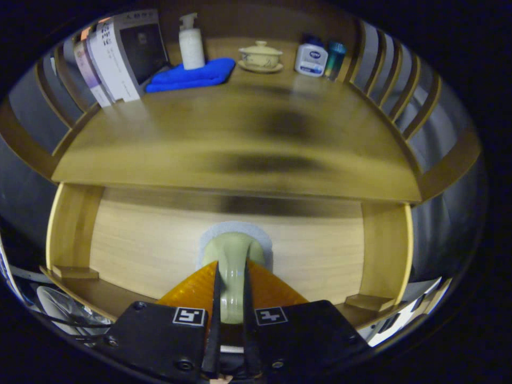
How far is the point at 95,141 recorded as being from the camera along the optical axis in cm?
14.9

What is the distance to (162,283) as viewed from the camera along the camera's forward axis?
18.1 cm

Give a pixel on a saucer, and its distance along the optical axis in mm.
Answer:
(261, 69), 234 mm

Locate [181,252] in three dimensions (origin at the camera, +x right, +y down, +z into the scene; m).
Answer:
(-0.099, 0.094, 0.204)

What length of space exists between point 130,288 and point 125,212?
0.147 metres

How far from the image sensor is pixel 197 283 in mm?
92

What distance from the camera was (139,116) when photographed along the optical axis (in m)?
0.173

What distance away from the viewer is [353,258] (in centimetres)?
21.0

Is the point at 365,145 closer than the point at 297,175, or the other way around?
the point at 297,175

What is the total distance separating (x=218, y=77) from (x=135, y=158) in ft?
0.620

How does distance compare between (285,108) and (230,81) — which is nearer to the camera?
(285,108)

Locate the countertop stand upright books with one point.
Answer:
(117,59)

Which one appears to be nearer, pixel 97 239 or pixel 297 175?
pixel 297 175

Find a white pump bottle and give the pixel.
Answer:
(191, 45)

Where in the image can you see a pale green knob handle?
(234, 254)

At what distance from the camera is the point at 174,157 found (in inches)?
5.75

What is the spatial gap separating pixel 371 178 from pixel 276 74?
0.898 ft

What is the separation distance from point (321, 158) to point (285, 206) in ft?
0.328

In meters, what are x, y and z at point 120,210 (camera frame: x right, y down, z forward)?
(-0.222, 0.036, 0.219)

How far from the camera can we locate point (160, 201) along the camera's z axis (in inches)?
9.12

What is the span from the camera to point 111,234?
0.658 ft

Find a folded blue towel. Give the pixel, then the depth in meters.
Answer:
(192, 74), 0.196 meters

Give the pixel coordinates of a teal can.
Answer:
(334, 59)
